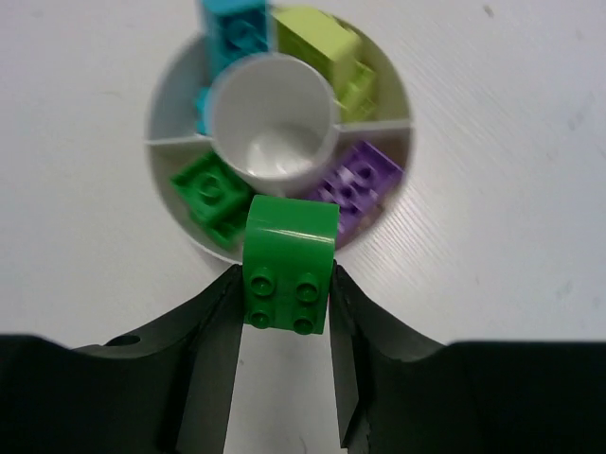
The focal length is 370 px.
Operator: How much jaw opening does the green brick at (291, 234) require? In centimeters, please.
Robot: 3.0 cm.
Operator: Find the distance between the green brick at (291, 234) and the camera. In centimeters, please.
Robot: 12.5 cm.
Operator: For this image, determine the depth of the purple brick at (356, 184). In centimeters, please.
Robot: 21.0 cm.
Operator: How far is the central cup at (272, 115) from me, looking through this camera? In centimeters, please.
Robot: 20.5 cm.
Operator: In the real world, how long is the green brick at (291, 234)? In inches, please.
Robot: 1.9 in.
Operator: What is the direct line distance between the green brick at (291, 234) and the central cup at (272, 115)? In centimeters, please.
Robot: 10.4 cm.
